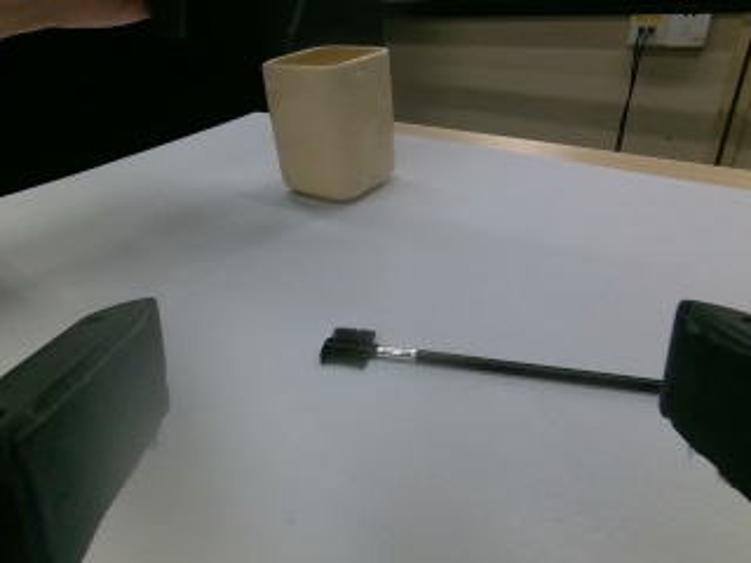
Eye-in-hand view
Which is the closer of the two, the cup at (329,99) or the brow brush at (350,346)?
the brow brush
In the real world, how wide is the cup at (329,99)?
about 10.0cm
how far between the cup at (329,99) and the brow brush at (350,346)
about 20.1cm
